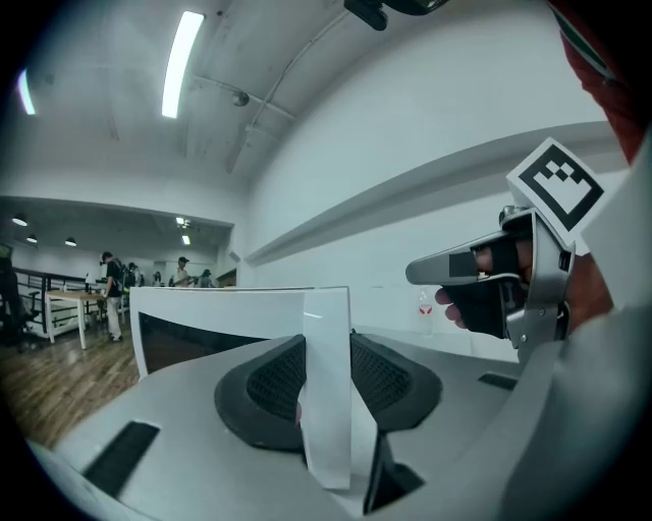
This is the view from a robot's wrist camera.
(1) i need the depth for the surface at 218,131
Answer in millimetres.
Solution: 1612 mm
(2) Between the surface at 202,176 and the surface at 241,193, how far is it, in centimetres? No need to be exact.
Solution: 79 cm
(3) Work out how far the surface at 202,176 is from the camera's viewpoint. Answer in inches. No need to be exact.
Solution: 81 in
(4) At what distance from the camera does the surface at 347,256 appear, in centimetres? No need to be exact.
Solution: 102 cm
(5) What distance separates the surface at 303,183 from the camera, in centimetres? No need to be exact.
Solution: 123 cm
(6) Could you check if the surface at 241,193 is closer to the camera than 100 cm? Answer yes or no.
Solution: No
